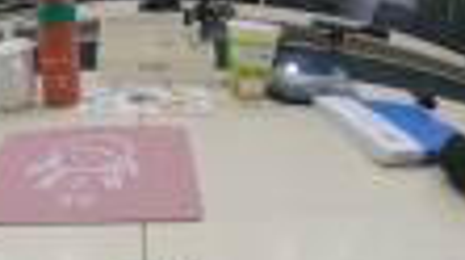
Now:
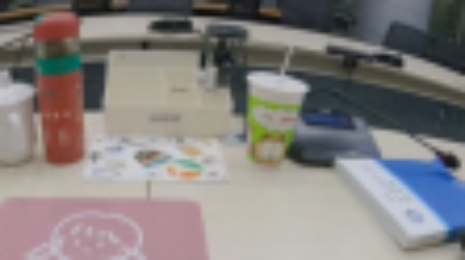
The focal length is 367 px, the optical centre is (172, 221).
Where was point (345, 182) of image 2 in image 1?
[324, 115]
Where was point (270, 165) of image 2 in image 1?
[251, 102]
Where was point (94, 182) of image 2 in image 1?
[89, 116]
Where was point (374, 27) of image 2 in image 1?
[362, 6]
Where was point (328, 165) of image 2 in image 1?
[307, 103]
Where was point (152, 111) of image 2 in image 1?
[142, 61]
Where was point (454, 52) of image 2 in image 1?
[444, 31]
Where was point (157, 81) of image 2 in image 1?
[145, 38]
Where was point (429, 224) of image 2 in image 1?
[405, 144]
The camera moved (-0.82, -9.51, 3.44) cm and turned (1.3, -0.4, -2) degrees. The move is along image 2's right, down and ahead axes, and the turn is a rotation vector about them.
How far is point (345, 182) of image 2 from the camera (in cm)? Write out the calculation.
Match in image 1: (324, 115)
Lens distortion: too large to triangulate
Depth ≈ 53.8 cm
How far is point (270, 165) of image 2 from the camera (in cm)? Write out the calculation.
Match in image 1: (251, 102)
Lens distortion: too large to triangulate
Depth ≈ 55.1 cm
